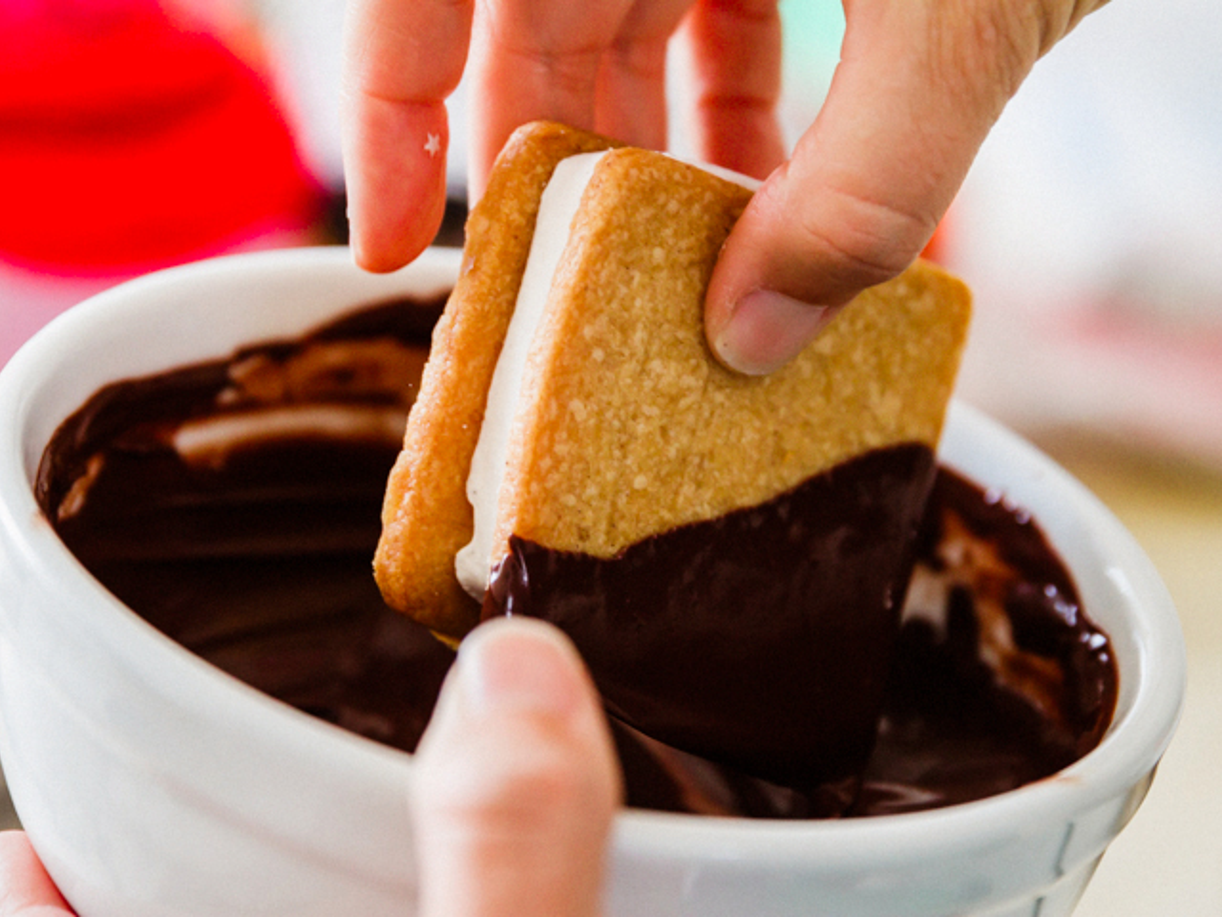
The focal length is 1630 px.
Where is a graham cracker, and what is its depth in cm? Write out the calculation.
Location: (464, 386)
Edge pixels: (407, 612), (537, 123)
Span in the image = sqrt((537 - 407)^2 + (612 - 123)^2) = 506 px
True span: about 5.9 cm
Distance from the camera = focal length * true span / span in the image = 1630 * 5.9 / 506 = 19.0 cm
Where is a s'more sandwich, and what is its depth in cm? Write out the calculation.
Location: (669, 463)
Edge pixels: (485, 193), (869, 744)
Span in the image = sqrt((869 - 485)^2 + (744 - 193)^2) = 672 px
True span: about 7.9 cm
Distance from the camera = focal length * true span / span in the image = 1630 * 7.9 / 672 = 19.2 cm
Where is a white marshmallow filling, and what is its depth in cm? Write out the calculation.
Location: (518, 358)
Edge pixels: (461, 583), (590, 155)
Span in the image = sqrt((590 - 461)^2 + (583 - 155)^2) = 447 px
True span: about 5.2 cm
Distance from the camera = focal length * true span / span in the image = 1630 * 5.2 / 447 = 19.0 cm
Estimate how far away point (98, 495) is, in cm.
21.2
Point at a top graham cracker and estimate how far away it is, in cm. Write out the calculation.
Location: (669, 390)
Edge pixels: (524, 405), (967, 325)
Span in the image = sqrt((967 - 524)^2 + (405 - 325)^2) = 450 px
True span: about 5.2 cm
Distance from the camera = focal length * true span / span in the image = 1630 * 5.2 / 450 = 18.8 cm
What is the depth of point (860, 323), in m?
0.213
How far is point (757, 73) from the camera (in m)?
0.278
